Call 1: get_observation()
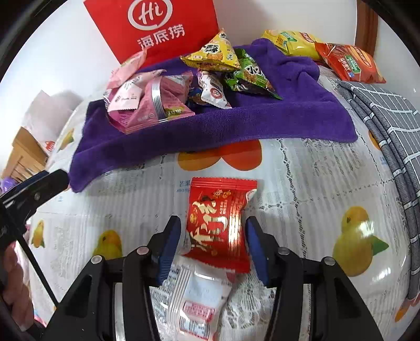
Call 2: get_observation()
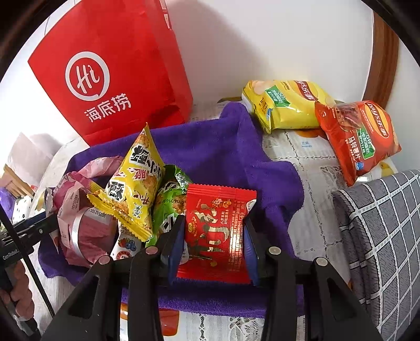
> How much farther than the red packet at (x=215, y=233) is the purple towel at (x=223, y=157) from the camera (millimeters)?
94 millimeters.
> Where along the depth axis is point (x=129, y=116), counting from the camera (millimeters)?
212 millimeters.
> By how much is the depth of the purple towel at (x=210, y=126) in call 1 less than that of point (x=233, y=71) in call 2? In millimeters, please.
124 millimeters.
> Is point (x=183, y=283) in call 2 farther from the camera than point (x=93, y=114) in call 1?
No.
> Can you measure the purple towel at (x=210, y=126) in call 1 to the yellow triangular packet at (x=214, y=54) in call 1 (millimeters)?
91 millimeters.
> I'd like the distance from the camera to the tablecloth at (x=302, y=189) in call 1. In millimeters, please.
128 millimeters.
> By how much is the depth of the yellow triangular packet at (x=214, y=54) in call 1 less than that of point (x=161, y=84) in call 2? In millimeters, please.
38 millimeters.
